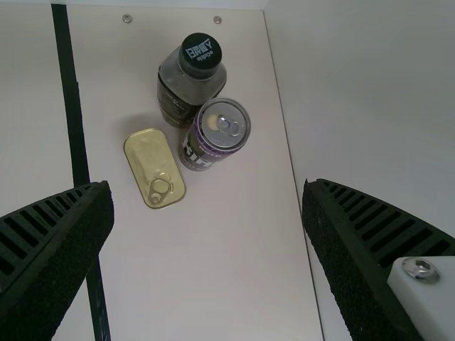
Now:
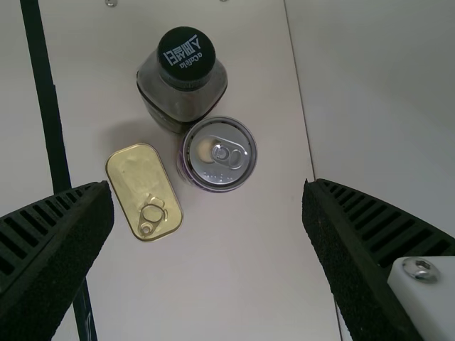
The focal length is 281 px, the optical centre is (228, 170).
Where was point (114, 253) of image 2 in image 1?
[123, 225]
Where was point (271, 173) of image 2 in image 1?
[256, 162]
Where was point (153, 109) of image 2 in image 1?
[168, 97]
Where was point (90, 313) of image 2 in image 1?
[100, 279]
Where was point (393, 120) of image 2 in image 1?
[348, 109]
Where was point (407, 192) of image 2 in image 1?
[360, 161]
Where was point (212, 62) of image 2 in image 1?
[220, 58]
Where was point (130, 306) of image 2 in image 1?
[136, 273]
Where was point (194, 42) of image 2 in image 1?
[207, 43]
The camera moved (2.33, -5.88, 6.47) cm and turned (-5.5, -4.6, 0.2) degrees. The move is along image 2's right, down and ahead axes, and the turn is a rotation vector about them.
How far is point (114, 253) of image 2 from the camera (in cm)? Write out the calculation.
In image 1: (123, 225)
Lens distortion: small
Corrected for the turn = (123, 225) rotated by (5.5, 4.6, -0.2) degrees = (149, 197)
Shift in y = 197 - 253 = -56 px
Pixels from centre = 197 - 170 = 27 px
Depth = (focal length * move down - pixels from centre * move ahead) / shift = (281 * (-5.88) - 27 * 6.47) / (-56) = (-1652.28 - 174.69) / (-56) = -1826.97 / (-56) = 32.6 cm
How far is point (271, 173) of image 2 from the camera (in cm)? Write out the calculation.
In image 1: (256, 162)
Lens distortion: small
Corrected for the turn = (256, 162) rotated by (5.5, 4.6, -0.2) degrees = (279, 134)
Shift in y = 134 - 173 = -39 px
Pixels from centre = 134 - 170 = -36 px
Depth = (focal length * move down - pixels from centre * move ahead) / shift = (281 * (-5.88) - (-36) * 6.47) / (-39) = (-1652.28 - (-232.92)) / (-39) = -1419.36 / (-39) = 36.4 cm
